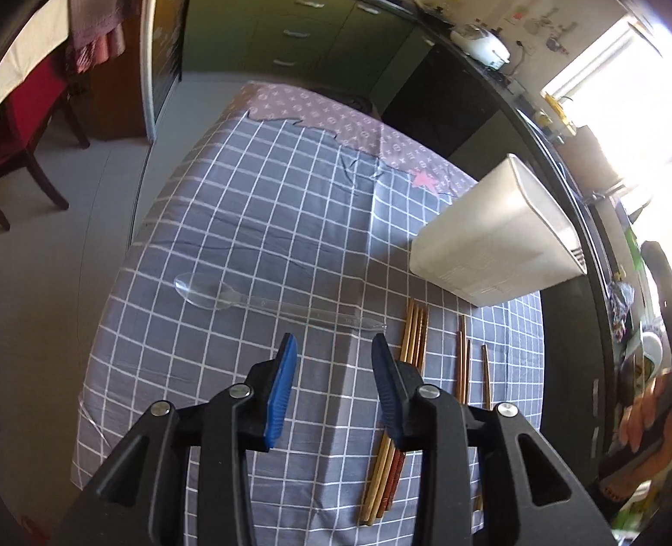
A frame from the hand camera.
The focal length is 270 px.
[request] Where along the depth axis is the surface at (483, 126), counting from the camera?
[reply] That's 0.842 m.
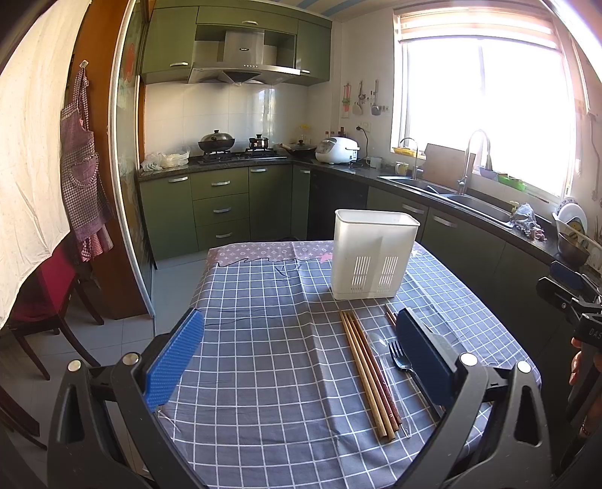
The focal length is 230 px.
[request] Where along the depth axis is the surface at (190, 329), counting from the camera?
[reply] That's 0.092 m.
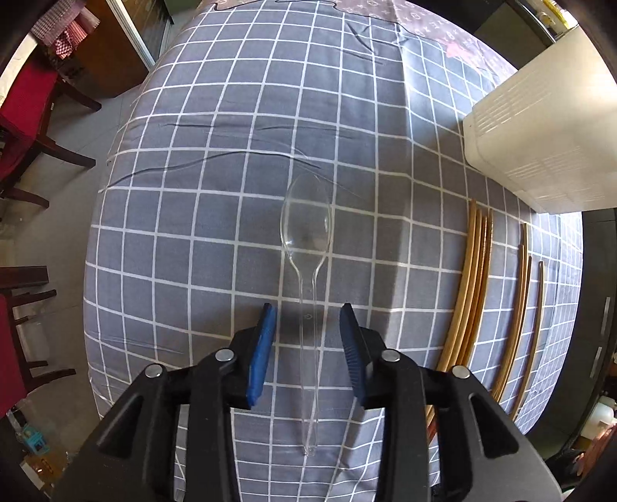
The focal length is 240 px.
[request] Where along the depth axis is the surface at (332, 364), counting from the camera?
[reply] That's 0.130 m.
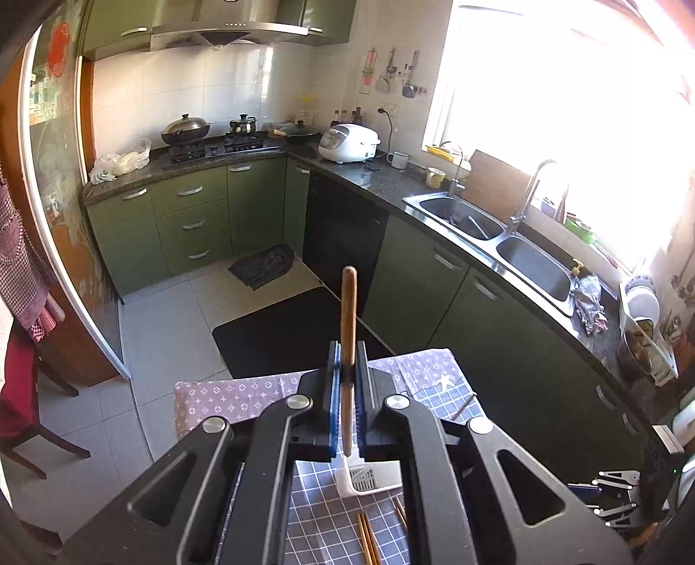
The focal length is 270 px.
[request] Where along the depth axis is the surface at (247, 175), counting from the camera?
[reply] That's 1.422 m.
